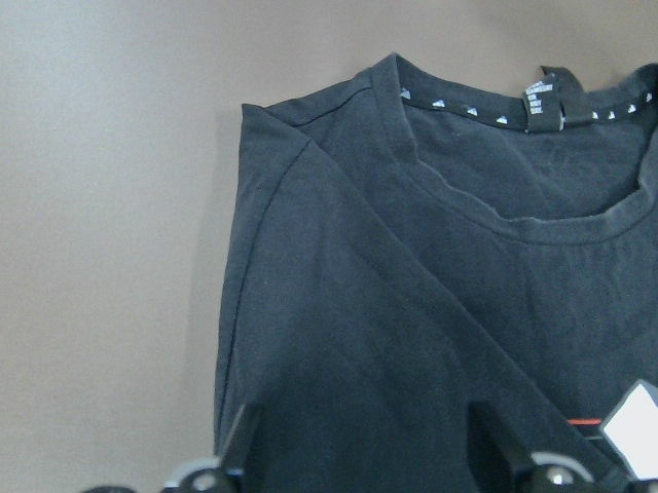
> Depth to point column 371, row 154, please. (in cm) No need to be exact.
approximately 26 centimeters
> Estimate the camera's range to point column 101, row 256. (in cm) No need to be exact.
approximately 23 centimeters
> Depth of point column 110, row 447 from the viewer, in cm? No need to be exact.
approximately 19 centimeters
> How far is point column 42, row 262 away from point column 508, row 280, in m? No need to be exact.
approximately 0.23 meters
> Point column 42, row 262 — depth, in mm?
approximately 223 millimeters
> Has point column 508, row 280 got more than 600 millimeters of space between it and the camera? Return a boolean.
false
